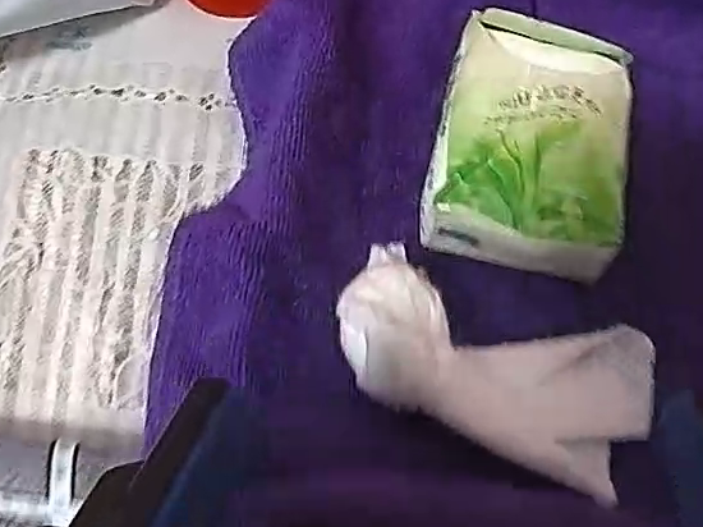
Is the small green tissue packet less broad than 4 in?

Yes.

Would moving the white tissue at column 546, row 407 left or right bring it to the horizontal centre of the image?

left

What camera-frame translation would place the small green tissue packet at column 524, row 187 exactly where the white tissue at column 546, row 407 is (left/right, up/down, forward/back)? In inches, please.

0.2 to the right / 2.2 down / 0.7 back

